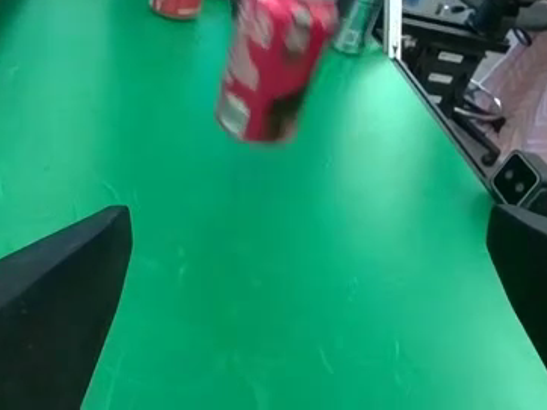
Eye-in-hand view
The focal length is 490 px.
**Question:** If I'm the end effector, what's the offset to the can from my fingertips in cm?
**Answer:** left 0.6, up 0.1, forward 23.4

